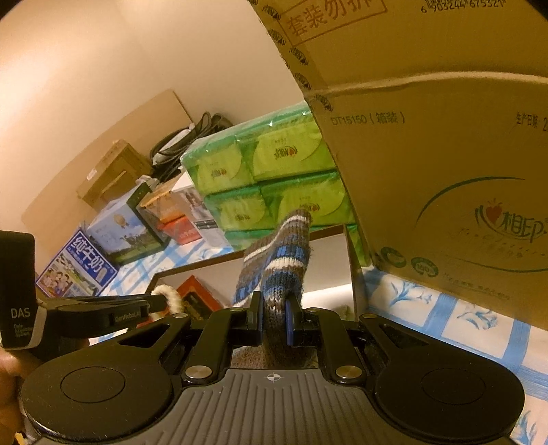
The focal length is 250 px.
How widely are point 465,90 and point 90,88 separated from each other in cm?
187.7

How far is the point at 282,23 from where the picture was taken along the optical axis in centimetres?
16.7

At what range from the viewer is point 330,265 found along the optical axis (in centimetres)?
34.4

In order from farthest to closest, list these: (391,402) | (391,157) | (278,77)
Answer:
(278,77) → (391,157) → (391,402)

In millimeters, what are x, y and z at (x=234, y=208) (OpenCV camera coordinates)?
(-66, -47, 431)

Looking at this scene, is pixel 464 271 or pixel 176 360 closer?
pixel 176 360

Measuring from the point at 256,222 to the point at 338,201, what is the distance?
15.4 cm

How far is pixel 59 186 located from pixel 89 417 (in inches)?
68.31

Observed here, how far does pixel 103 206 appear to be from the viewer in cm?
121.8

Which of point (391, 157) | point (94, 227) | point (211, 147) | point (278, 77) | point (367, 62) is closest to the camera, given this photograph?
point (367, 62)

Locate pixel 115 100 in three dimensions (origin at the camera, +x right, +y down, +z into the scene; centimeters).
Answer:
(-103.2, -88.6, 126.5)

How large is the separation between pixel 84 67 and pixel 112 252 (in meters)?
1.369

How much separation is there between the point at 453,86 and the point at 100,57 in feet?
6.404

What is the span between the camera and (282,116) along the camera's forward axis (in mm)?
294

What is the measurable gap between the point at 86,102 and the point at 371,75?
5.825 ft

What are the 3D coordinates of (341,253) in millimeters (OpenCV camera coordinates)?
(88, 21, 323)

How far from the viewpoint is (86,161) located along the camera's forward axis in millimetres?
1227

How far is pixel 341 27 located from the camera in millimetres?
138

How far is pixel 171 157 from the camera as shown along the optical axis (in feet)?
3.930

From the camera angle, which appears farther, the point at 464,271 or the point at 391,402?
the point at 464,271

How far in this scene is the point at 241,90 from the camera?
1075mm

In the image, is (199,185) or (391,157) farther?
(199,185)

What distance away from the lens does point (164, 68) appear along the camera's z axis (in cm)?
130.2
